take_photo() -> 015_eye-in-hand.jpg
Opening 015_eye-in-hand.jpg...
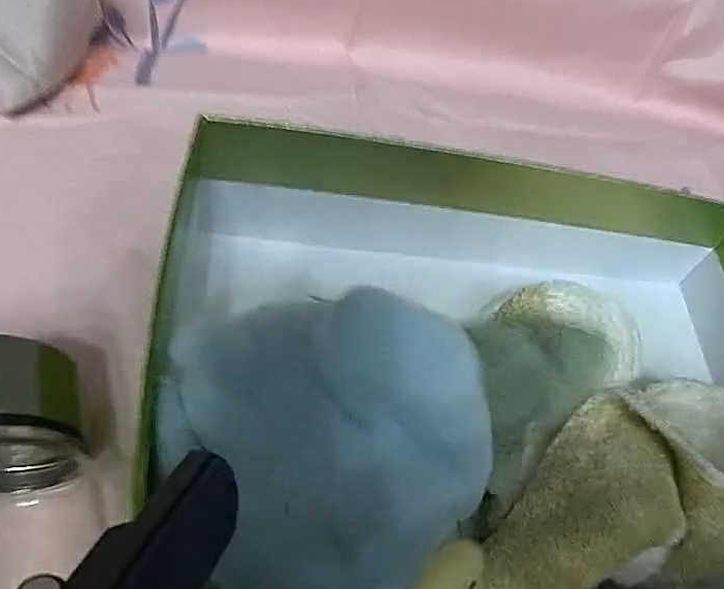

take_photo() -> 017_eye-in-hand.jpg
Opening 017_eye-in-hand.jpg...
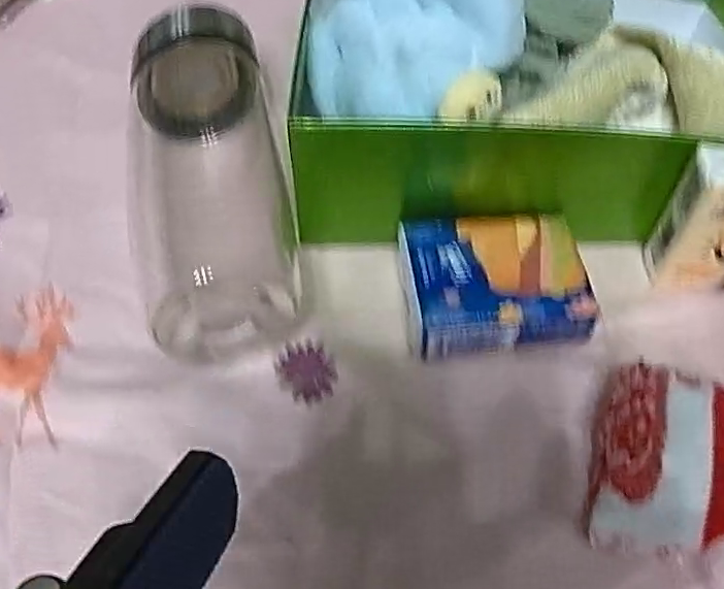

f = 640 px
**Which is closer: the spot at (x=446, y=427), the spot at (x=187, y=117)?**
the spot at (x=446, y=427)

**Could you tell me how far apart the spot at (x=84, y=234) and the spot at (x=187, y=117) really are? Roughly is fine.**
about 8 cm

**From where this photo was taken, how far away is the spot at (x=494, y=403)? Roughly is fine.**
about 23 cm

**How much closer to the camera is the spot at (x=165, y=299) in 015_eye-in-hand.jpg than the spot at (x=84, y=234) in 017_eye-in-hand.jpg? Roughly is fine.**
9 cm

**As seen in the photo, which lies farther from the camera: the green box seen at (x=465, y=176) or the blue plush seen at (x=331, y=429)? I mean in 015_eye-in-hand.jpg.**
the green box

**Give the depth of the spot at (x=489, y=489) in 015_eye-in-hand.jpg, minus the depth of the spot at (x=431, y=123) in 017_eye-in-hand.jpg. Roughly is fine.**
-3 cm

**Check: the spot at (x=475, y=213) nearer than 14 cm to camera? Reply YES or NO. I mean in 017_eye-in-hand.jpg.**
NO

